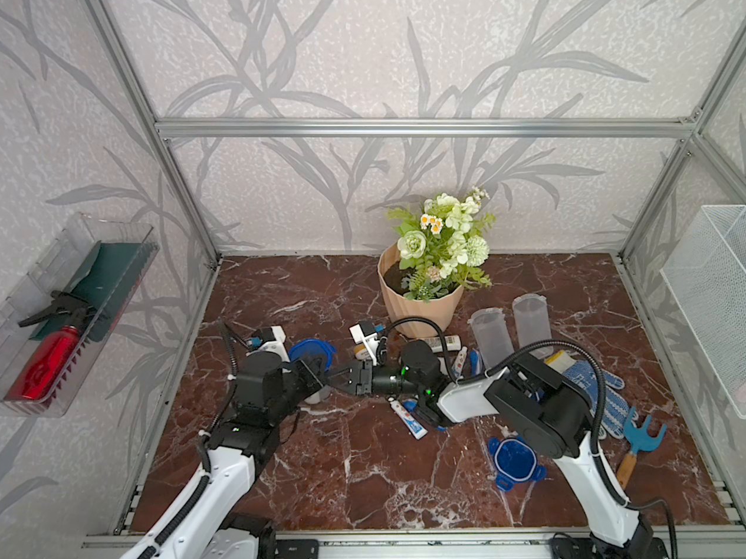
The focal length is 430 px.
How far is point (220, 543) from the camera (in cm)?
60.6
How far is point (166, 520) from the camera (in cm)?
47.2
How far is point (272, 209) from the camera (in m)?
1.163
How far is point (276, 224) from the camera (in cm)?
120.1
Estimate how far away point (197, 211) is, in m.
1.129
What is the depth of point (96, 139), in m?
0.813
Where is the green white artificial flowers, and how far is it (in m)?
(441, 250), 0.859 m
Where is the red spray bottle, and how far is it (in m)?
(43, 374), 0.590 m
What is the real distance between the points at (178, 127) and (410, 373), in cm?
73.7
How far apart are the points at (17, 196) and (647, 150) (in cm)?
123.1
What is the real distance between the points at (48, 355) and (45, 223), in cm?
23.0
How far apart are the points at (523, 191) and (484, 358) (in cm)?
45.0
